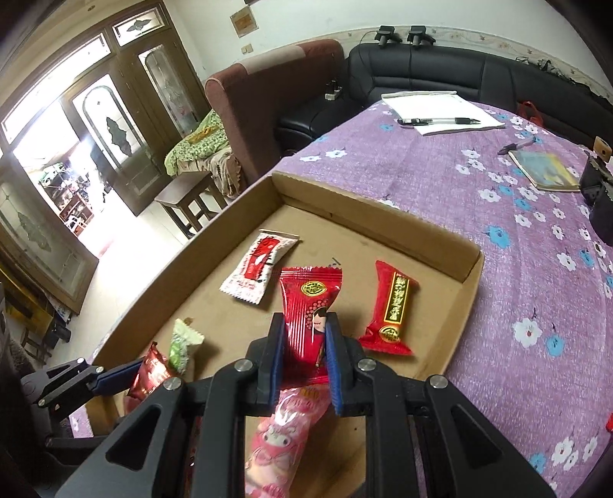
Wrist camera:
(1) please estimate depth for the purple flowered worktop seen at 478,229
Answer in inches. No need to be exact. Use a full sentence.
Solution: The camera is separated from the purple flowered worktop seen at 478,229 by 7 inches.
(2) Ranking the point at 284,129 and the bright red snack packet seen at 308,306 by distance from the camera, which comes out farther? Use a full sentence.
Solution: Between the point at 284,129 and the bright red snack packet seen at 308,306, the object deeper in the scene is the point at 284,129.
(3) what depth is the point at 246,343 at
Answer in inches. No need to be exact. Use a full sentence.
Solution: Along the camera's viewing axis, the point at 246,343 is 6 inches out.
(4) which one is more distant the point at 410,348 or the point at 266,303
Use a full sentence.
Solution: Given the point at 410,348 and the point at 266,303, the farther one from the lens is the point at 266,303.
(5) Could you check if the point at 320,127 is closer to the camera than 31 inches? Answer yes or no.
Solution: no
